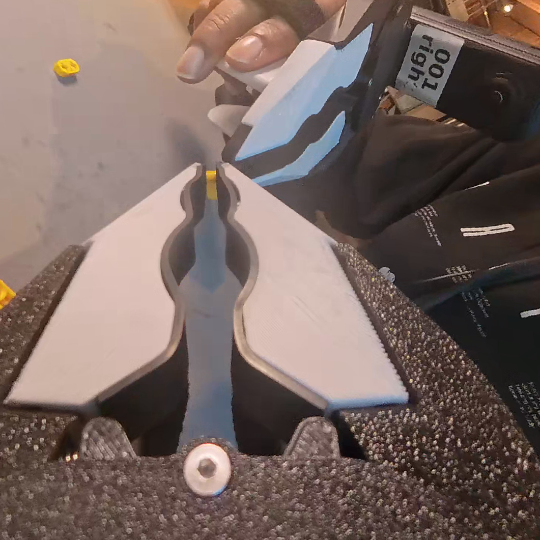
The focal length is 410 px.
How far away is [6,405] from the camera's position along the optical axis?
0.205 ft

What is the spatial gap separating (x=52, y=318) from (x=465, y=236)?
1.005 feet

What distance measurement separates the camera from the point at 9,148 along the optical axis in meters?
0.14

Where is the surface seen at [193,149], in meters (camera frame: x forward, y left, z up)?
(0.288, 0.058, 0.091)

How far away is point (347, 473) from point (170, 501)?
2.2 cm

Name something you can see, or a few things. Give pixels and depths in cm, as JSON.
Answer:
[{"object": "small yellow link", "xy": [66, 68], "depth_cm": 18.4}]

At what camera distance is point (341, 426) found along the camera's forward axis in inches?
2.67

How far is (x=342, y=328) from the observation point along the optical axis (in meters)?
0.08

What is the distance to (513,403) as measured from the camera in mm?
247

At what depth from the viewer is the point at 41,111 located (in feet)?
0.54

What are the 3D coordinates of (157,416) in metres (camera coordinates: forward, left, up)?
(0.075, 0.021, -0.025)

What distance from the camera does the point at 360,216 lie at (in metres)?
0.44

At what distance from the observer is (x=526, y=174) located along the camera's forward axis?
0.34m
